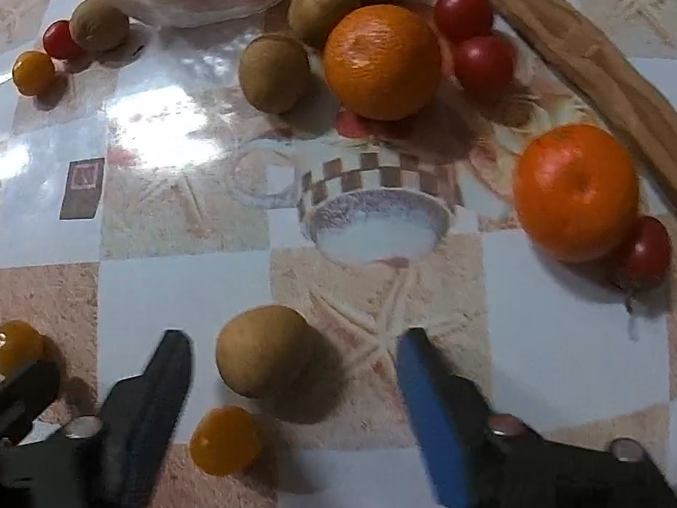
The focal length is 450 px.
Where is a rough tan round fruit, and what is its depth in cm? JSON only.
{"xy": [265, 346], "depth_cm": 11.4}
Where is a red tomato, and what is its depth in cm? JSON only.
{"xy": [462, 11], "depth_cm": 12.9}
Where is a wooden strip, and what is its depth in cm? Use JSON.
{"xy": [554, 28], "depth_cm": 12.8}
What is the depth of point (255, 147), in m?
0.153
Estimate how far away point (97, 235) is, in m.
0.159
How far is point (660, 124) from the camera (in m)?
0.111
